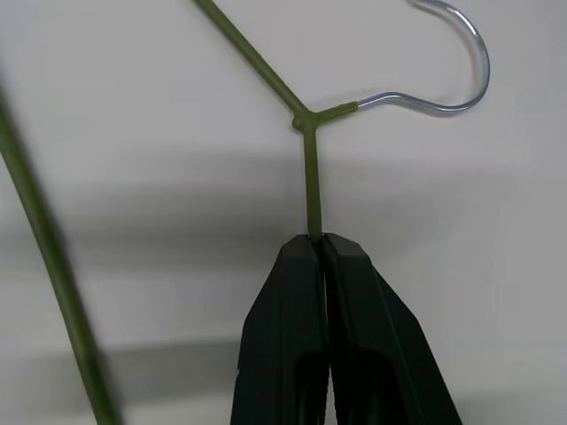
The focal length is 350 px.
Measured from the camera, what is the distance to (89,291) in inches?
3.54

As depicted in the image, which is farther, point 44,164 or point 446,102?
point 446,102

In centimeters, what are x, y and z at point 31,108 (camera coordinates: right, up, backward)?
(-6.6, 2.8, -9.1)

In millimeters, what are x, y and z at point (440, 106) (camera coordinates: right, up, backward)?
(60, 40, -129)

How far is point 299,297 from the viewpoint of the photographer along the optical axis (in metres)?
0.067

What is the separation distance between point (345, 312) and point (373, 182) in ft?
0.192

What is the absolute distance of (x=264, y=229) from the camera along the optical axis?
10.4cm

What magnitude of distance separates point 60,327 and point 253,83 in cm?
8.7

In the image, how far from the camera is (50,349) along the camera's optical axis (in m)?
0.086

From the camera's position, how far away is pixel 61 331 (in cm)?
8.7

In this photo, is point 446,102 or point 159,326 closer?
point 159,326

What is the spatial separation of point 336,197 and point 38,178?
83mm

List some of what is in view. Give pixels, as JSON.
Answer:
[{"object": "wire hanger", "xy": [311, 186]}]

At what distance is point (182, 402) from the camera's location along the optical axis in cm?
9.1

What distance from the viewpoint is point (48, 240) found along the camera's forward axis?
87mm

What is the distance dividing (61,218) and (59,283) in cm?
1.7

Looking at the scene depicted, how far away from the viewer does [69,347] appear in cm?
8.7
